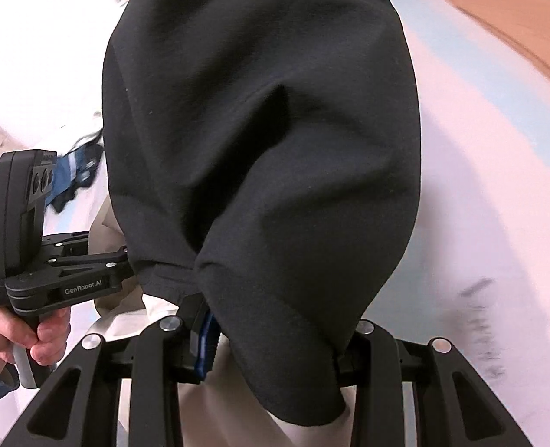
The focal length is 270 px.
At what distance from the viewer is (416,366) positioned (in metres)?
0.069

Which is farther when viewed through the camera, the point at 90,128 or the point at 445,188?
the point at 90,128

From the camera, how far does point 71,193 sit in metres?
0.883

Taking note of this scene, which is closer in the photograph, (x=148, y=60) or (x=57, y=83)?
(x=148, y=60)

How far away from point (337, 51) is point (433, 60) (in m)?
0.567

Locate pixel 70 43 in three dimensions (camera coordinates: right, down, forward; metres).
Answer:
(-0.810, -0.699, 0.639)

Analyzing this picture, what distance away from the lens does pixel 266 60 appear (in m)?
0.071

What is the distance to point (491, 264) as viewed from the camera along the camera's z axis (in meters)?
0.244

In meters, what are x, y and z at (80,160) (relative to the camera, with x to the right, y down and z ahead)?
(-0.778, -0.240, 0.844)

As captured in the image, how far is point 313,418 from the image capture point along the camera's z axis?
0.075m

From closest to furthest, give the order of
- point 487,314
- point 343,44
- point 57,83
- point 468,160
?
point 343,44 < point 487,314 < point 468,160 < point 57,83

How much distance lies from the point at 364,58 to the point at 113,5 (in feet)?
3.511

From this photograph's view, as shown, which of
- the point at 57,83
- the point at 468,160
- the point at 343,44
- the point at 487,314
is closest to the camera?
the point at 343,44

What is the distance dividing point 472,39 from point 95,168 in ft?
4.271

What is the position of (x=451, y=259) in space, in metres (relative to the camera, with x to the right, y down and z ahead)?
(0.215, 0.047, 0.275)

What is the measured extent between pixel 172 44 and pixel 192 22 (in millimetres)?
10

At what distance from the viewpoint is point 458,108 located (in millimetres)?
360

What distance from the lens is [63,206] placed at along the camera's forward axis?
0.868m

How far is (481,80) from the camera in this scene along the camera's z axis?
1.163 ft

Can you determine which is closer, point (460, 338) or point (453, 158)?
point (460, 338)

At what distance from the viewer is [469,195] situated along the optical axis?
11.68 inches

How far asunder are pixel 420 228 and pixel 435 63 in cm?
39.4

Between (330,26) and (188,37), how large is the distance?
0.046m
